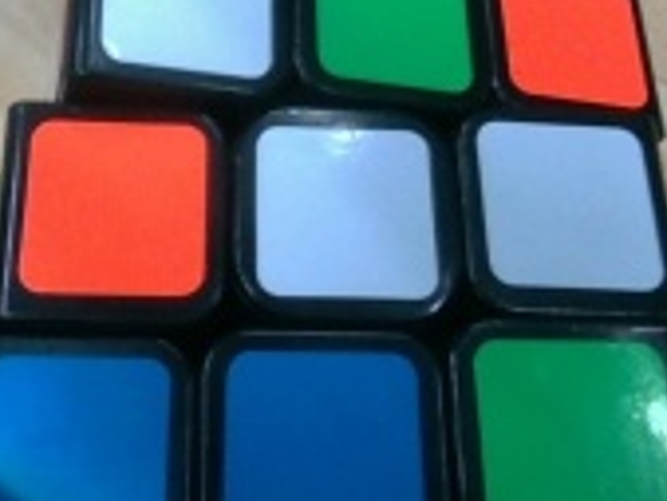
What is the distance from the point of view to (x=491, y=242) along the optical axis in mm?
70

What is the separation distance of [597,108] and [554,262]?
16 millimetres

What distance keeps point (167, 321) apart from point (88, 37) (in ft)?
0.08

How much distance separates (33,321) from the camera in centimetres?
6.0

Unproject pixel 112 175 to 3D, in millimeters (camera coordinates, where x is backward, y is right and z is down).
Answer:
(-63, -17, -6)

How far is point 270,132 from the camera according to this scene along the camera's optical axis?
0.07m

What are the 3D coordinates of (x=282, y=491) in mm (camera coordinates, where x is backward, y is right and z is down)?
(-62, -4, 17)

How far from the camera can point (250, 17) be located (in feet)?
0.23

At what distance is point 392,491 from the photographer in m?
0.06

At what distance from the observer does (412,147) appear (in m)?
0.07

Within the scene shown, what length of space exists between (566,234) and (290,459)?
2.9 centimetres

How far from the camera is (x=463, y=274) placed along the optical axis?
0.07 meters

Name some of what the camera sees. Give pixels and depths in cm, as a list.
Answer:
- cube (337, 258): 6.6 cm

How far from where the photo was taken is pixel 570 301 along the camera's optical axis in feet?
0.23
